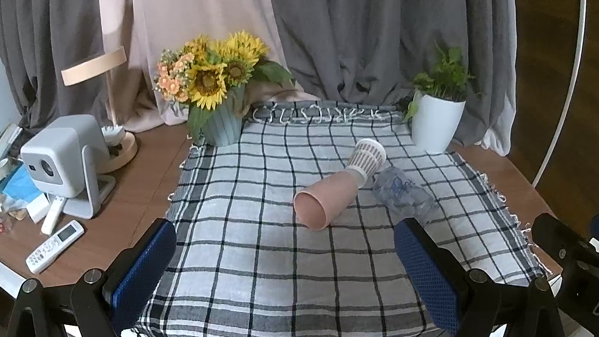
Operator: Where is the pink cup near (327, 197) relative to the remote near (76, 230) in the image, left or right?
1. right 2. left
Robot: 1
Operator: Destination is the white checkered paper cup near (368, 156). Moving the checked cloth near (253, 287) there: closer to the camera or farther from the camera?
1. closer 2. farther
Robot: 2
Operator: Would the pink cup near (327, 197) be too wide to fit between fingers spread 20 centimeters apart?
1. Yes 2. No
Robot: 2
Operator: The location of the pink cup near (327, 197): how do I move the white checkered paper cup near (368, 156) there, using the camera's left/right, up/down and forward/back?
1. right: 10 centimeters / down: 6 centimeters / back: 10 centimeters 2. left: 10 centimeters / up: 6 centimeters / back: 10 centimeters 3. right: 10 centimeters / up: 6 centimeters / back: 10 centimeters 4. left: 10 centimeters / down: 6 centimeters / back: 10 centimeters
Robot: 4
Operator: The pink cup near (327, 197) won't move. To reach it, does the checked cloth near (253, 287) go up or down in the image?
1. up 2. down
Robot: 1
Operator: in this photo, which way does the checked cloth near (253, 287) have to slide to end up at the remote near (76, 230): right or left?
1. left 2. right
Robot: 1
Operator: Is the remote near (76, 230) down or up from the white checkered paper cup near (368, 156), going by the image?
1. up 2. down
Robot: 2
